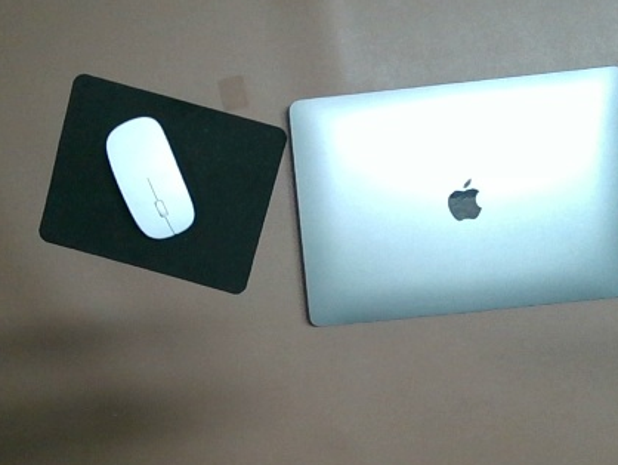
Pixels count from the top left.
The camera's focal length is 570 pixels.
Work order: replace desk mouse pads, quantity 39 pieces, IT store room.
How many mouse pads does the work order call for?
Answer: The work order calls for 39 pieces.
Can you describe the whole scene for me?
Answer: A silver laptop with an Apple logo lies on a plain brownish surface, its right side running out of the frame. To its left is a dark, tilted mouse pad with a white computer mouse resting on it.
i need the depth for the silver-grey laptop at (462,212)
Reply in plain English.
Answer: The silver-grey laptop at (462,212) has a depth from the camera of 54.5 cm.
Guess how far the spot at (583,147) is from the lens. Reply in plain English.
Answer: Measured from the camera, the spot at (583,147) is 54.7 cm away.
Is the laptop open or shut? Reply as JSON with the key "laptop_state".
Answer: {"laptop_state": "shut"}
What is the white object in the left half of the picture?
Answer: It is a computer mouse.
